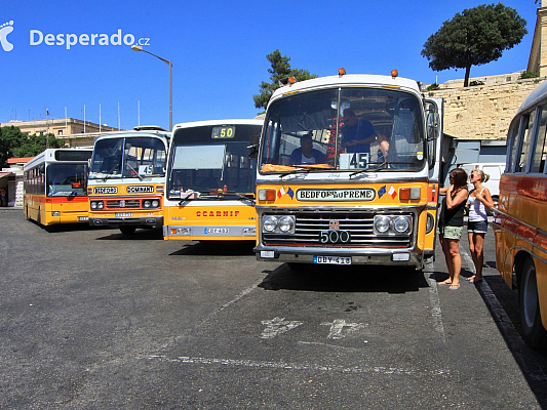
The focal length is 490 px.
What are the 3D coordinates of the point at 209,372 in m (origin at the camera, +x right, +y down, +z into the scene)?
(-0.51, 1.34, 3.93)

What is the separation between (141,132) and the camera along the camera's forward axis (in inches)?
516

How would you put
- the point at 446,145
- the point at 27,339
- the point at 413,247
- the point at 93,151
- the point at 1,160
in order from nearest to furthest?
the point at 27,339, the point at 413,247, the point at 93,151, the point at 446,145, the point at 1,160

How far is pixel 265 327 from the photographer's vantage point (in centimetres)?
511

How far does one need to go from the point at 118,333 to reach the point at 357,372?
8.29 feet

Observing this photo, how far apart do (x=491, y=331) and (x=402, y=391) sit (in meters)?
1.86

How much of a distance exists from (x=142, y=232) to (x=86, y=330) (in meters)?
11.5

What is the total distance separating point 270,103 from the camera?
6.98m

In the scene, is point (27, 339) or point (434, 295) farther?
point (434, 295)

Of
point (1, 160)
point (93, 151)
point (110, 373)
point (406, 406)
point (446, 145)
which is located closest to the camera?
point (406, 406)

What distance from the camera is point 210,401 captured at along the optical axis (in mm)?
3412

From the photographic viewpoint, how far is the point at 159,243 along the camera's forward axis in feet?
42.3

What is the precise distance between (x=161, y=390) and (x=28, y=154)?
71657 mm

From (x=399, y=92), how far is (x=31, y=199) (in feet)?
60.9

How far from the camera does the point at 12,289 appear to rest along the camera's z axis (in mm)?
7362

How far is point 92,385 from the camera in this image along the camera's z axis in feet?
12.3

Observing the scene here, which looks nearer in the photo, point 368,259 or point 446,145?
point 368,259

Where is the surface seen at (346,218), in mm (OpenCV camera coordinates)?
(905, 172, 6046)

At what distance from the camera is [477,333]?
4.82 metres

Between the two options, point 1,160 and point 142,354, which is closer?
point 142,354

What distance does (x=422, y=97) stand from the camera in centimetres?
639

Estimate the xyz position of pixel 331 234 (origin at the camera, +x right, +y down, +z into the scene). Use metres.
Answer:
(0.73, 0.37, 6.11)

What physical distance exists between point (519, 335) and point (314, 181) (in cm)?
281
